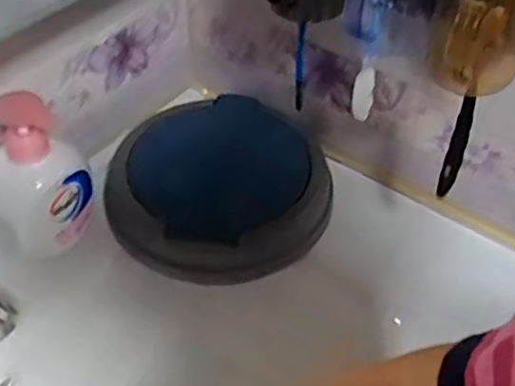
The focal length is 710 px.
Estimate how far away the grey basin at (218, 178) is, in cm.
75.8
